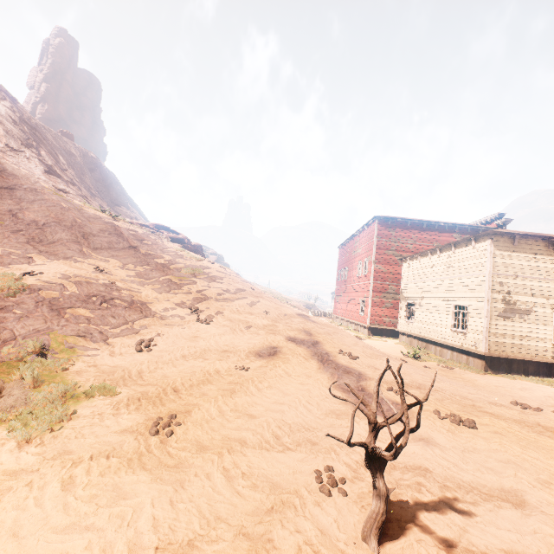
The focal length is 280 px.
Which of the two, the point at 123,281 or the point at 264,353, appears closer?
the point at 264,353

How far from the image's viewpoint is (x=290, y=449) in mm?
4793

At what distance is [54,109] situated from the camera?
64875 millimetres

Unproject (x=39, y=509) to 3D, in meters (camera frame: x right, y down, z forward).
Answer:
(-2.62, 2.56, 3.05)

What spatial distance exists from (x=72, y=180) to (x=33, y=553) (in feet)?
117

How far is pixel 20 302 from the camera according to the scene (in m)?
8.21

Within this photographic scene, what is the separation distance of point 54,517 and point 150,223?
3631 cm

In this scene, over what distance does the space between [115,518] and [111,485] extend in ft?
2.03

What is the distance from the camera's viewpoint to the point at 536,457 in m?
5.46

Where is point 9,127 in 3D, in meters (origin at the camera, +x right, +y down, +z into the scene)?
(-23.94, -13.34, 24.75)

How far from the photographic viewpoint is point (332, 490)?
12.8 feet

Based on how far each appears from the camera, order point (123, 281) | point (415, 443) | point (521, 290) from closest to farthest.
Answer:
point (415, 443), point (123, 281), point (521, 290)

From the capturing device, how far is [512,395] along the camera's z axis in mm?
10211

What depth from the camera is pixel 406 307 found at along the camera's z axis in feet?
74.2

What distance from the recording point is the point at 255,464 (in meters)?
4.26

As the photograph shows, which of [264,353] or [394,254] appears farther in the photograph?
[394,254]

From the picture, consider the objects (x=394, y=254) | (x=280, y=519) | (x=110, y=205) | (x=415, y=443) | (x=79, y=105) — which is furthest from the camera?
(x=79, y=105)

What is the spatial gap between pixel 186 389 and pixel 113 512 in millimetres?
3552

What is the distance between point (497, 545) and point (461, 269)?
1580cm

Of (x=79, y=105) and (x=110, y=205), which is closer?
(x=110, y=205)

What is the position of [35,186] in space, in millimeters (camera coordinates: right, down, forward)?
(-13647, -5103, 15625)

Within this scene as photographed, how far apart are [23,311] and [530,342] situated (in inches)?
824

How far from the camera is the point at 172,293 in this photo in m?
13.0
